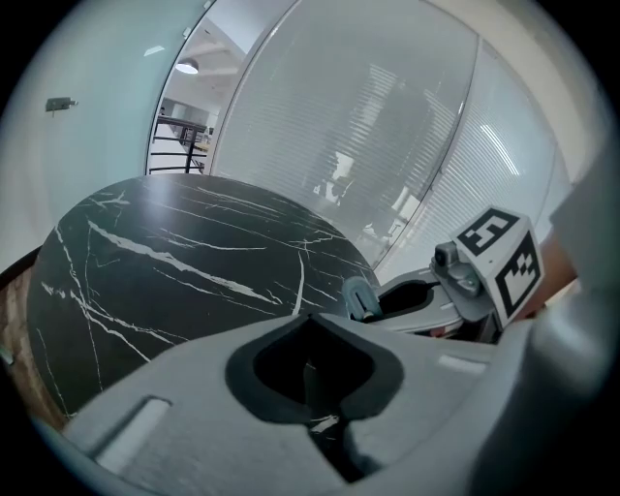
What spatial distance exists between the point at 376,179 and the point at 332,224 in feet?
0.970

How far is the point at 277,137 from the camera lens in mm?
593

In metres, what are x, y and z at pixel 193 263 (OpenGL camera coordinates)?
(-0.172, -0.027, -0.183)

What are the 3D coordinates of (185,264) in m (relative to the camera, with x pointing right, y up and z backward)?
(-0.180, -0.028, -0.174)

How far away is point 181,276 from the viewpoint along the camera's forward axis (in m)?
0.158

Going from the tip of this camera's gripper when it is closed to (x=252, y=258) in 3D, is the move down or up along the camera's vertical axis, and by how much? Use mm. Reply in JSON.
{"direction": "up", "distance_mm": 31}

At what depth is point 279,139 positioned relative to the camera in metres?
0.598

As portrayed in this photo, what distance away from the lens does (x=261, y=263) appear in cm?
25.1

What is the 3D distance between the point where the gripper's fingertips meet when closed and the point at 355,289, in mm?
50

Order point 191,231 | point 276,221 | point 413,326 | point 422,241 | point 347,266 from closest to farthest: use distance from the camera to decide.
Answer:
1. point 413,326
2. point 191,231
3. point 347,266
4. point 276,221
5. point 422,241

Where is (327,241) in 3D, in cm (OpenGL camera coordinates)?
(6.0, 1.2, -46.1)

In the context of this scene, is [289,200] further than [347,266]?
Yes

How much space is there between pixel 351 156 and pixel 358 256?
1.469 feet

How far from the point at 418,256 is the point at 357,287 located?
788mm

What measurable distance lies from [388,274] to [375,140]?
2.283 ft

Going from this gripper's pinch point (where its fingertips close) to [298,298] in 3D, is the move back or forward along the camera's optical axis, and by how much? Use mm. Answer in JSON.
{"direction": "forward", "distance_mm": 112}

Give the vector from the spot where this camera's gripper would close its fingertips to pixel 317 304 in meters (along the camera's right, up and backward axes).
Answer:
(0.005, -0.044, -0.118)

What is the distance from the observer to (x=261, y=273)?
23.2 centimetres

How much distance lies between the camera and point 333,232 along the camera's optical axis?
56.7 cm

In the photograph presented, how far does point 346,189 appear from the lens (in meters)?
0.641

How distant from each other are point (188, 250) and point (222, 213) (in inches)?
6.33

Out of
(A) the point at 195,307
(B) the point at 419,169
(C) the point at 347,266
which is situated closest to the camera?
(A) the point at 195,307

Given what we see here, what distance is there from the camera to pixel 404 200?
1.981ft

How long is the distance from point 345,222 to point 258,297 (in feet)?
1.970

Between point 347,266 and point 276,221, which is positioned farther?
point 276,221

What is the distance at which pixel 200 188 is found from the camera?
386 mm
